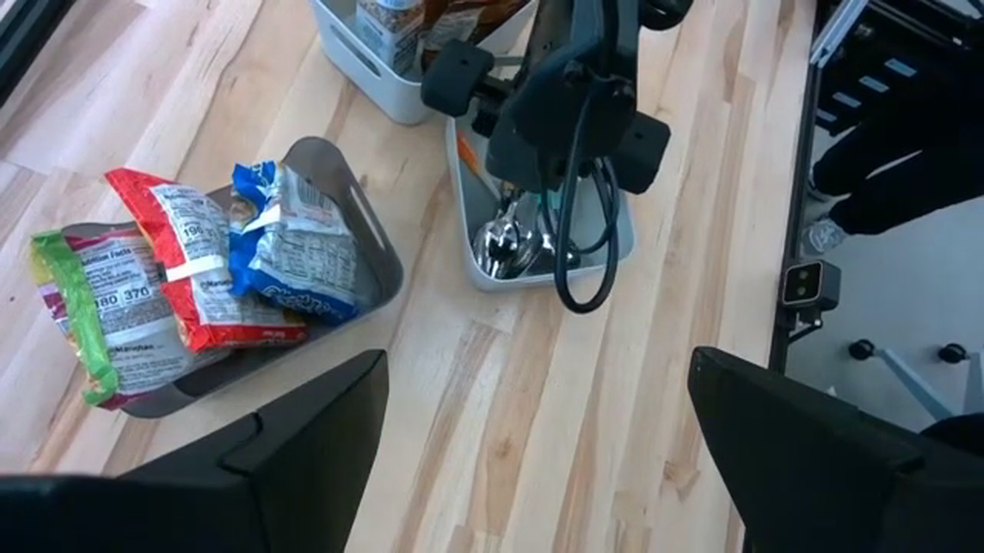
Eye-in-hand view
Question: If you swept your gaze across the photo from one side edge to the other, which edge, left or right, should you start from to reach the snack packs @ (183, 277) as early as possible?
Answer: left

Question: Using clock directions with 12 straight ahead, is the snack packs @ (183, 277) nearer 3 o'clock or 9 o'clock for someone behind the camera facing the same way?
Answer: 9 o'clock

